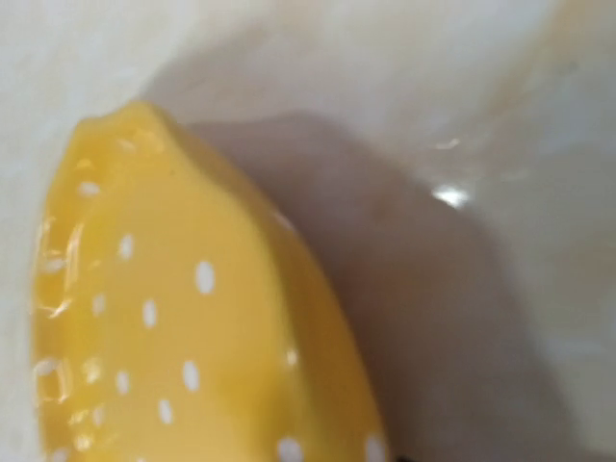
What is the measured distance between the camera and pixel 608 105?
0.277ft

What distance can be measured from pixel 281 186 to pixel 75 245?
3.93 inches

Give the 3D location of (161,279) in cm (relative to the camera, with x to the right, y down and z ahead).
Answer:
(-4.4, 1.5, 14.7)

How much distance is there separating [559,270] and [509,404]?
3.1 cm

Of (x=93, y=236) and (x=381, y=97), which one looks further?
(x=93, y=236)

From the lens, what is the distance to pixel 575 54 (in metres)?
0.088

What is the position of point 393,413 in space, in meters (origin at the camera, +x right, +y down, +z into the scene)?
(0.022, 0.045, 0.116)

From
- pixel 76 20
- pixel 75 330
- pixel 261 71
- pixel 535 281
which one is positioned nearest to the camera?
pixel 535 281

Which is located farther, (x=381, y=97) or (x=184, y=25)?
(x=184, y=25)

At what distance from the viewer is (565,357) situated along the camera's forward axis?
0.091 m

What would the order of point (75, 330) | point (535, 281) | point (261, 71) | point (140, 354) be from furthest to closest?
point (75, 330) → point (140, 354) → point (261, 71) → point (535, 281)

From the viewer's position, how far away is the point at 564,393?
91mm

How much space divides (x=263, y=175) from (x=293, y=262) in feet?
0.134

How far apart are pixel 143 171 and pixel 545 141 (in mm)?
112

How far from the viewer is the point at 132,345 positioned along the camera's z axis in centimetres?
16.5

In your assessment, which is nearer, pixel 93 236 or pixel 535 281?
pixel 535 281

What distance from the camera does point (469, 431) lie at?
0.104 meters

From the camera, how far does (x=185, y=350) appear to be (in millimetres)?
140

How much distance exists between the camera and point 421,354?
0.365ft

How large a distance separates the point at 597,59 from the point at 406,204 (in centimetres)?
5.2

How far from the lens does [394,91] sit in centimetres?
11.3

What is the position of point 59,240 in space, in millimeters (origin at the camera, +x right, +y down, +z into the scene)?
(-99, 3, 186)

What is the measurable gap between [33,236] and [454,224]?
23.0cm
